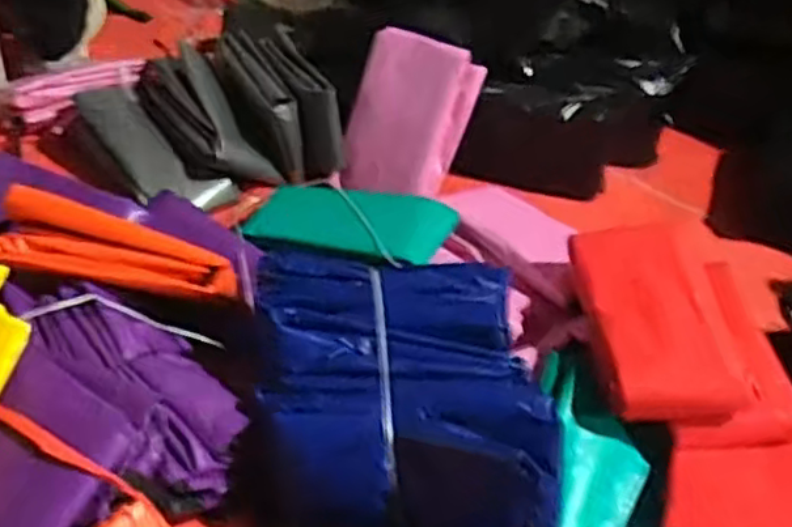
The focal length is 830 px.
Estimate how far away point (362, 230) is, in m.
1.306
